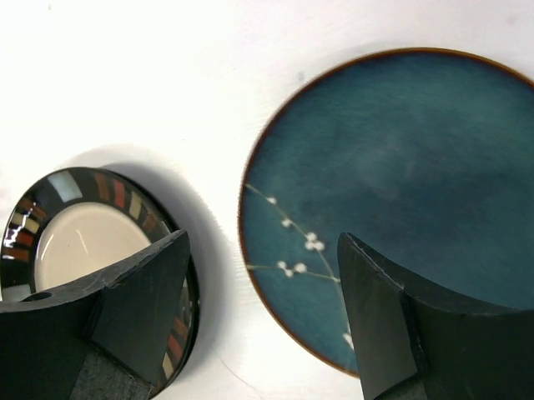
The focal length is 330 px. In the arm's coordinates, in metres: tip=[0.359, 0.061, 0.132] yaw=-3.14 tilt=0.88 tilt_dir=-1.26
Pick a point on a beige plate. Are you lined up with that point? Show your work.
Beige plate: at (79, 242)
Going straight down, the gripper lands at: (312, 218)
Gap right in the image ≈ -0.227 m
Gap up in the image ≈ -0.033 m
Image right, in the arm's axes = (cos(yaw), sin(yaw)) = (cos(-3.14), sin(-3.14)) = (-1.000, -0.002)
Image up, in the arm's axes = (-sin(yaw), cos(yaw)) = (0.002, -1.000)
Move = gap right * image right + gap up * image up = -0.227 * (-1.000, -0.002) + (-0.033) * (0.002, -1.000) = (0.227, 0.033) m
Target = tip + move = (0.359, 0.061) + (0.227, 0.033) = (0.586, 0.094) m
Distance to move = sqrt(0.227^2 + 0.033^2) = 0.229 m
Lined up (within 0.02 m)? 0.229 >= 0.02, so no
